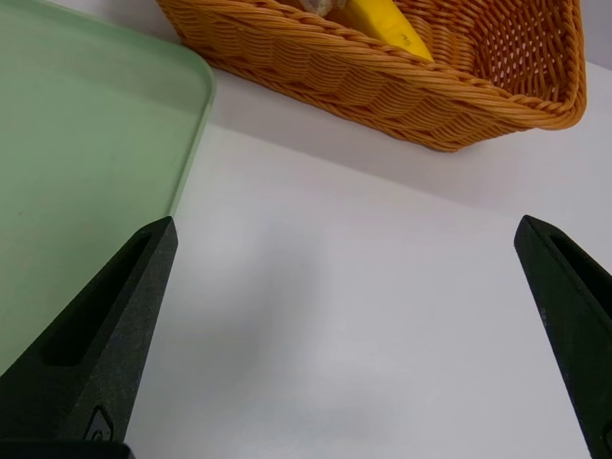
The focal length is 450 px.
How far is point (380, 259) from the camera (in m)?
0.290
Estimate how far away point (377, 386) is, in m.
0.256
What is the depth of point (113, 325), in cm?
8.1
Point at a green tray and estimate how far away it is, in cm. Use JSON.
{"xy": [29, 148], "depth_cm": 25.7}
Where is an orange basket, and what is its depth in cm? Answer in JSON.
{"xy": [496, 45], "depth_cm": 35.9}
